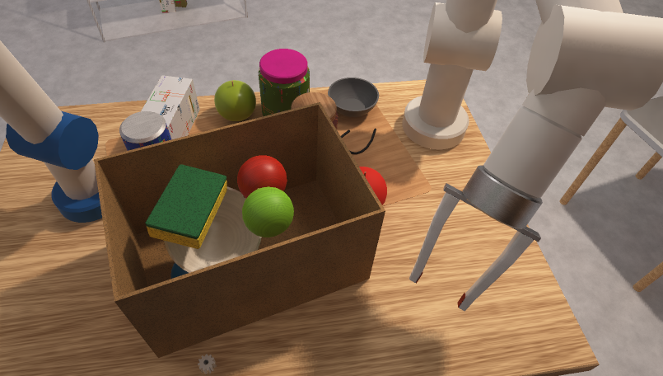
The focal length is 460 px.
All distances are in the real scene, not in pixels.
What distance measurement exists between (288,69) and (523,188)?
0.445 metres

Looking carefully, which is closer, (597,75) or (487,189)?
(597,75)

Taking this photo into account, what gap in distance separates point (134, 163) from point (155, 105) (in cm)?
21.2

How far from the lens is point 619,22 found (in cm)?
42.1

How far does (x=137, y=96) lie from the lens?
6.620 ft

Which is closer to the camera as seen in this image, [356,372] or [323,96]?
[356,372]

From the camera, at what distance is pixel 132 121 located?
0.666 metres

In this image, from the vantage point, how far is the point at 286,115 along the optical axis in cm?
62.5

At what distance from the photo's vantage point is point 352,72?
7.191ft

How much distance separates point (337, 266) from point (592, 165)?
1332 millimetres

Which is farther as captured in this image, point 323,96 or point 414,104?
point 414,104

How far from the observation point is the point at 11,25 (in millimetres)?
2310

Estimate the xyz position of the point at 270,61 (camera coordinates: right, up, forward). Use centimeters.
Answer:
(-10.4, 21.6, 77.8)

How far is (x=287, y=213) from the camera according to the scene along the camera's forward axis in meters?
0.530

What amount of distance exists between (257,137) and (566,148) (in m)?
0.383

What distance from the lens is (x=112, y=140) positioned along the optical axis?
0.806 metres

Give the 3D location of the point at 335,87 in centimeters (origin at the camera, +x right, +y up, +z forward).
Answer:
(0.8, 19.3, 88.0)
